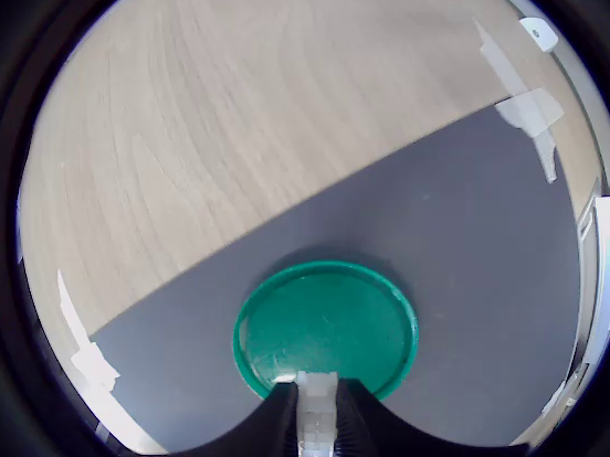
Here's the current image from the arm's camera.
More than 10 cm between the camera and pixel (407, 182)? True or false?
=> True
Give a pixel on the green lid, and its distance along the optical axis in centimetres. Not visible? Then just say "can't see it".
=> (326, 331), 13.6 cm
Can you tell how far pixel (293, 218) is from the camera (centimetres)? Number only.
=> 13.5
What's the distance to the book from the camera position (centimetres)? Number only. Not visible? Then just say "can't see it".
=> can't see it
